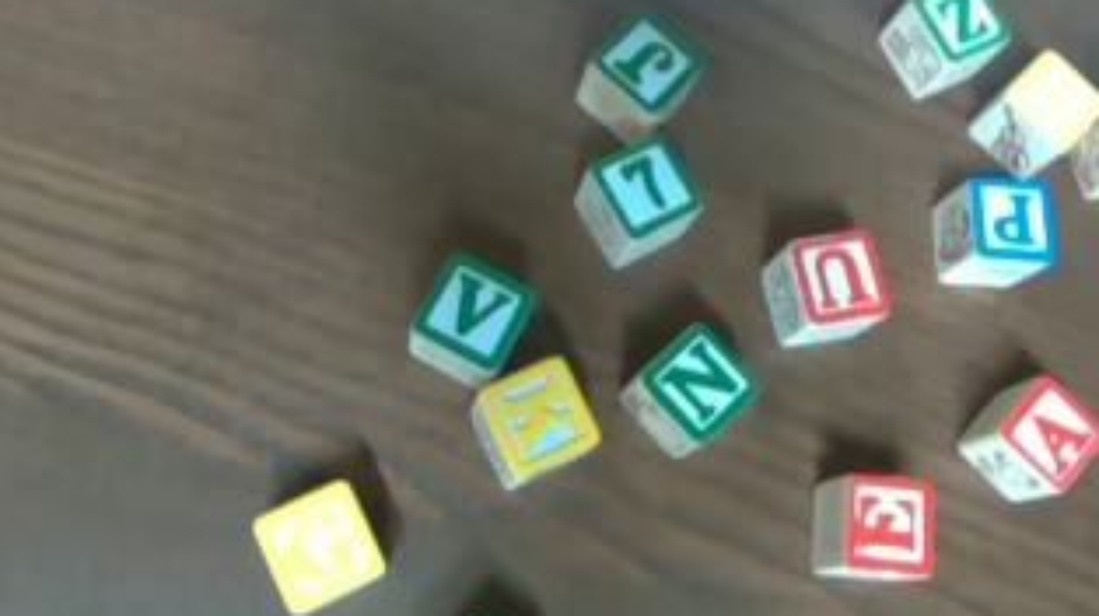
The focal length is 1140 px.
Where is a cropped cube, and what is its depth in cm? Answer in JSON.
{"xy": [1048, 110], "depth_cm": 40.9}
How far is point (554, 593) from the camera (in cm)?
36.7
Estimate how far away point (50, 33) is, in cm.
39.2
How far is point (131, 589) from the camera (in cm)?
34.8
